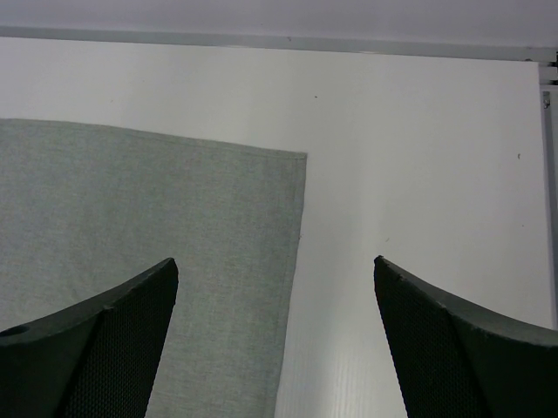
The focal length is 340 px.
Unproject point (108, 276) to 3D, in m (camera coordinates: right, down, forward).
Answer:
(-0.218, 0.086, 0.436)

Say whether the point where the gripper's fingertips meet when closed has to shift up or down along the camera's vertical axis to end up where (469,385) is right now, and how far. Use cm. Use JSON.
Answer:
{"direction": "down", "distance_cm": 1.7}

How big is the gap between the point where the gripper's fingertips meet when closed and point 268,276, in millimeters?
275

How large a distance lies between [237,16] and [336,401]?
1.741 ft

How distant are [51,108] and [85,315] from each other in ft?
1.833

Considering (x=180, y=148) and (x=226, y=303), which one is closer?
(x=226, y=303)

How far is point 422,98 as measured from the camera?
1.510ft

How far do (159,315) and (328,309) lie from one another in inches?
12.05

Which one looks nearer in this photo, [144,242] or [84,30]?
[144,242]

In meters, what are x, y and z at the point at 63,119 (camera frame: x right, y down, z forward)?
(-0.323, -0.136, 0.509)

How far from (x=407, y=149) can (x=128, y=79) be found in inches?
16.58

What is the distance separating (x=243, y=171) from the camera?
1.497ft

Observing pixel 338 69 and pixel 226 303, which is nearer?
pixel 226 303

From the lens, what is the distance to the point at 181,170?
466mm

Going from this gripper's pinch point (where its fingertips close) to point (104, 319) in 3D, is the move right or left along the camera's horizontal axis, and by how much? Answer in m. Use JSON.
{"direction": "left", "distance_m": 0.042}

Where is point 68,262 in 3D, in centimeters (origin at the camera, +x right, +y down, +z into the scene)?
(-27.7, 7.0, 44.7)

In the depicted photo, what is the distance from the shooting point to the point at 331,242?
16.56 inches

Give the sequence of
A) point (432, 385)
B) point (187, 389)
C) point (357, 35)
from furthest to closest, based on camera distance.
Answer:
point (357, 35) > point (187, 389) > point (432, 385)

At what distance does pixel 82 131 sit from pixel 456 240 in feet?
1.754

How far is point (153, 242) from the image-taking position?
443 millimetres

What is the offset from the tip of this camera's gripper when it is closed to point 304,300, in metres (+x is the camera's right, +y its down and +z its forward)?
(0.034, 0.088, 0.257)

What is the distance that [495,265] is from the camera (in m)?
0.395

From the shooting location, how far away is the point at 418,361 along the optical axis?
99mm

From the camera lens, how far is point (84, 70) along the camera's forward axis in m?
0.531

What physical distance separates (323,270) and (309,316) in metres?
0.057

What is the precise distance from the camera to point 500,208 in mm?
412

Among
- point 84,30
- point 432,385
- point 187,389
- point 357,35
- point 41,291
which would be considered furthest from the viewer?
point 84,30
